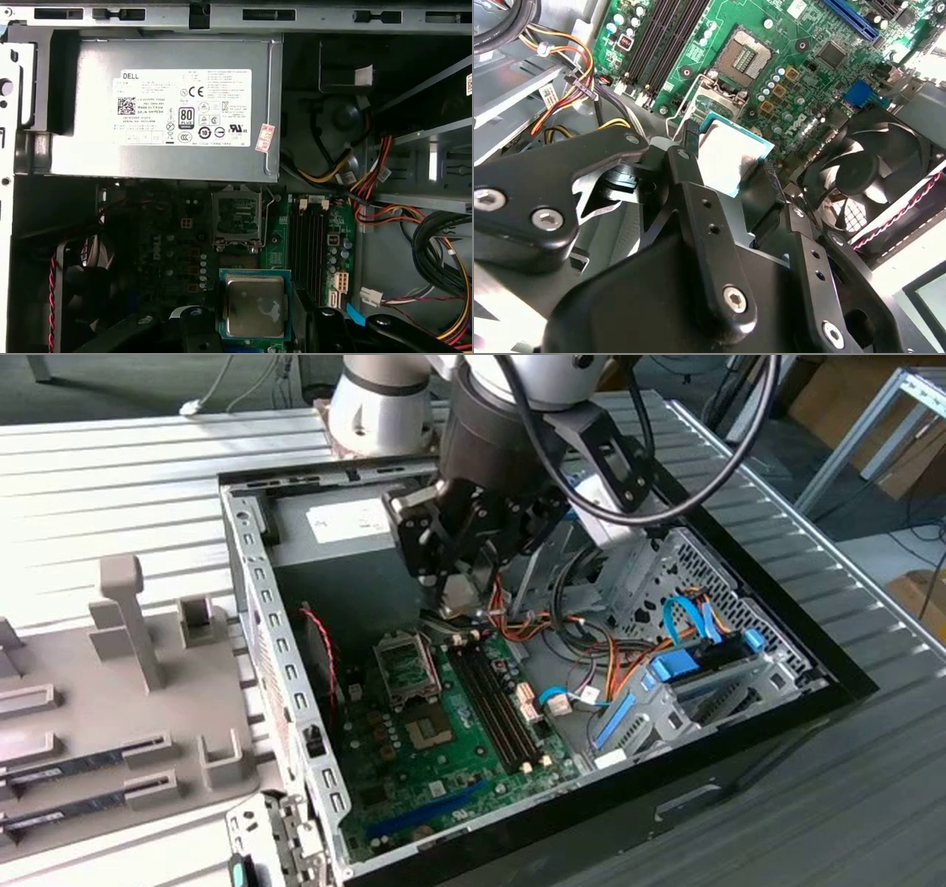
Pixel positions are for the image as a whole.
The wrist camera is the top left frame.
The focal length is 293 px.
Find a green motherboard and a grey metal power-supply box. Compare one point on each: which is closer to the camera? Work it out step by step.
Green motherboard: at (278, 228), depth ≈ 29.6 cm
Grey metal power-supply box: at (162, 110), depth ≈ 16.1 cm
Compare the depths: 16.1 < 29.6
Closer to the camera: grey metal power-supply box
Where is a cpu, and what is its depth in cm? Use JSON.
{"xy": [252, 304], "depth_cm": 14.9}
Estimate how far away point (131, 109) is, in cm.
16.1
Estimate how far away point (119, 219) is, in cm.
27.4
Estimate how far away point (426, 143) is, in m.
0.244
